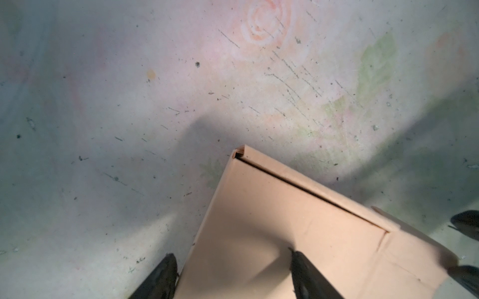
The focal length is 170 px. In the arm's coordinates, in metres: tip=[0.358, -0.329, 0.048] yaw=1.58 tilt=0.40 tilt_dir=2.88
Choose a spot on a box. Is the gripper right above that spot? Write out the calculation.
Box: at (272, 211)
Going straight down, the gripper lands at: (234, 255)
Offset right in the image ≈ 0.018 m
Offset up in the image ≈ 0.027 m
Image right, in the arm's axes = (cos(yaw), sin(yaw)) = (cos(1.58), sin(1.58)) = (-0.009, 1.000)
Image up, in the arm's axes = (-sin(yaw), cos(yaw)) = (-1.000, -0.009)
Move = offset right · image right + offset up · image up = 0.018 · (-0.009, 1.000) + 0.027 · (-1.000, -0.009) = (-0.027, 0.018) m
Target = tip + move = (0.358, -0.329) + (-0.027, 0.018) = (0.331, -0.311) m
Length of the move = √((-0.027)² + 0.018²) = 0.032 m
Lined up (within 0.02 m)? 0.032 ≥ 0.02, so no
